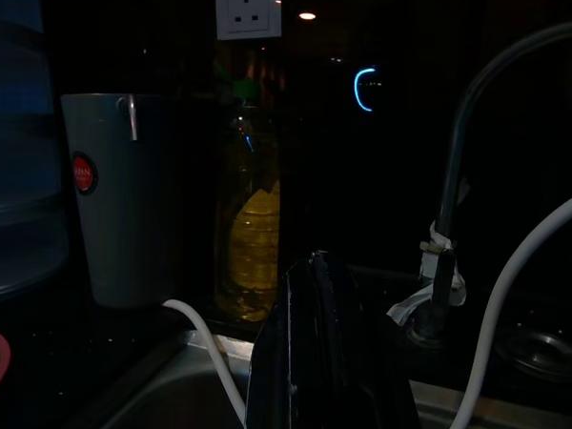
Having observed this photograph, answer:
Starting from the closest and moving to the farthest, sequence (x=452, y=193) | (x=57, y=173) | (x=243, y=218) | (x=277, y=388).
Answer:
(x=277, y=388) < (x=452, y=193) < (x=243, y=218) < (x=57, y=173)

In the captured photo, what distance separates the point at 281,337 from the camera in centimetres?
7.6

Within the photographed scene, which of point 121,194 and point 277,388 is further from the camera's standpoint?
point 121,194

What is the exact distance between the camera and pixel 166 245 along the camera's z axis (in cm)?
43.6

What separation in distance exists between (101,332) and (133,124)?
0.738 ft

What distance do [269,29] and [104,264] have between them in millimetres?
323

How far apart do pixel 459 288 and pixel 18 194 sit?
1.671 feet

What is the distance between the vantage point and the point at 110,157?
1.275ft

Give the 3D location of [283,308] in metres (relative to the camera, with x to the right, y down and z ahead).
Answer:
(0.000, 0.020, 0.083)

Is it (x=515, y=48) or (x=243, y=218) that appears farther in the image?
(x=243, y=218)

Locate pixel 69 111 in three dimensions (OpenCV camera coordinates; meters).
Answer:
(-0.230, -0.110, 0.398)

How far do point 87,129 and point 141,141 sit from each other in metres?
0.057

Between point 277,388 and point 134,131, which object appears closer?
point 277,388

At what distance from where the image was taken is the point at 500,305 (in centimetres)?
31.0

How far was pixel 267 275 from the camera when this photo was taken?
429 mm

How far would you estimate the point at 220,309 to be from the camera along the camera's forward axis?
0.451 m

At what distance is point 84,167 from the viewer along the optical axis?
397mm

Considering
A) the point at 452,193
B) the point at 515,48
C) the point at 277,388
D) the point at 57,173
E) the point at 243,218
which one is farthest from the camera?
the point at 57,173

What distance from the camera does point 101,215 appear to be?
407mm

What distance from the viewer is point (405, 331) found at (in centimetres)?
40.5

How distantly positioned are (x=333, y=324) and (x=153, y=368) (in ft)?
1.192

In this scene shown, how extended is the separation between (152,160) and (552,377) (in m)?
0.441

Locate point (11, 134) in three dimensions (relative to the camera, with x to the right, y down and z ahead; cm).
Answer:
(-31.6, -9.2, 43.3)
